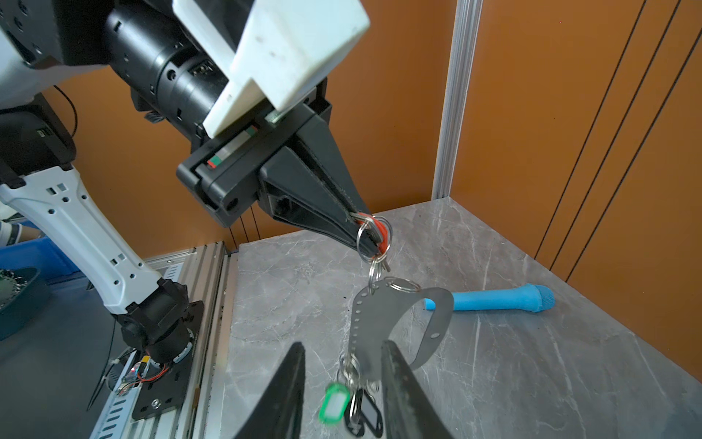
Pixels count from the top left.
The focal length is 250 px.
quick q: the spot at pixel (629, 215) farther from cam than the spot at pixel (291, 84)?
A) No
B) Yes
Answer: B)
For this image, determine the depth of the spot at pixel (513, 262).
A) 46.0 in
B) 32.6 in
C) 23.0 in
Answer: C)
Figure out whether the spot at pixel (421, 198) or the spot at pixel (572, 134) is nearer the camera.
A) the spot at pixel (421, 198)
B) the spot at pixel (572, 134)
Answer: B)
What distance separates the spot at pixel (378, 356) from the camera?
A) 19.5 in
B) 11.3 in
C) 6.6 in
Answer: C)
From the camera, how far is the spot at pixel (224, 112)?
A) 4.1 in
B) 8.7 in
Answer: A)
